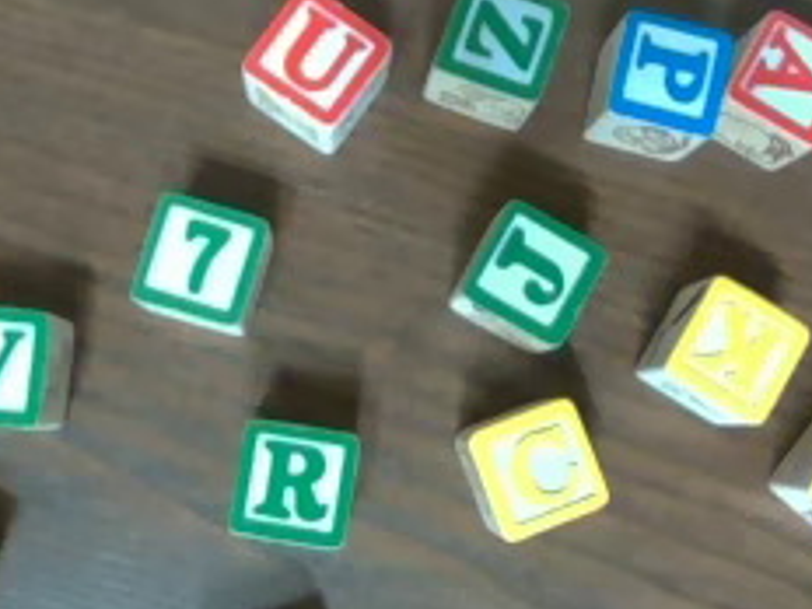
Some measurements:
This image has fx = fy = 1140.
### If the frame were rotated by two half-turns, where would the green picture cube at (201, 267) sit relative to the yellow cube at (530, 456), left or right?
left

### If the green picture cube at (201, 267) tows the yellow cube at (530, 456) behind it, which way is the pair heading in the image, left or right?
left

